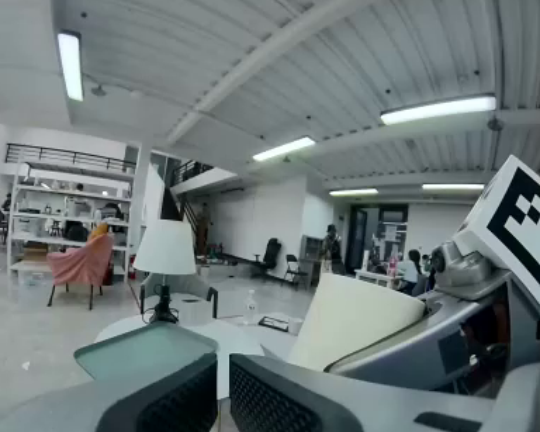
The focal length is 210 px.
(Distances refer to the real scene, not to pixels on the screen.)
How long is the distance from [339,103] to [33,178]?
4.74 m

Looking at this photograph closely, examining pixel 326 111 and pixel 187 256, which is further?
pixel 326 111

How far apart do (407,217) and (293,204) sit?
3.21 m

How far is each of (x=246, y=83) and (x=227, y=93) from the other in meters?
0.27

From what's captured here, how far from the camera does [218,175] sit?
5.55m

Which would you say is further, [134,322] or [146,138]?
[146,138]

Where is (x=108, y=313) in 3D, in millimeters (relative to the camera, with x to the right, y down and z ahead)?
(-1674, 998, 1658)

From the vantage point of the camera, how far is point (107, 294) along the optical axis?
213.7cm

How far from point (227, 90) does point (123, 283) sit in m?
3.22

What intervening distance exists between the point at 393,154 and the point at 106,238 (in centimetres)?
474.4

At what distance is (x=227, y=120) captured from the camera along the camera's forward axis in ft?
11.07

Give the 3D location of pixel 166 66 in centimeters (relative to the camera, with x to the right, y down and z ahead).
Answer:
(-111.3, -183.5, 212.5)

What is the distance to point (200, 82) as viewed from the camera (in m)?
2.47

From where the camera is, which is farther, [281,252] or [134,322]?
[281,252]

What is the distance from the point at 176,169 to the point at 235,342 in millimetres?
6248

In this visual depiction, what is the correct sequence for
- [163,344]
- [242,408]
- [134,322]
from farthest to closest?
[134,322] > [163,344] > [242,408]

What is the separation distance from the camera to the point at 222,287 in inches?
148.89

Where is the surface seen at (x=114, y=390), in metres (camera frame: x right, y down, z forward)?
(-0.054, 0.062, 0.047)

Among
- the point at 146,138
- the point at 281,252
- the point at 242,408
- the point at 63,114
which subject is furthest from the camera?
the point at 281,252

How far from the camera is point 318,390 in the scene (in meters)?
0.06

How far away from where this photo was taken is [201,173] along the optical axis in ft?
18.65

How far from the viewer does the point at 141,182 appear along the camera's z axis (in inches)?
139.31

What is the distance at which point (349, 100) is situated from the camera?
2.71m
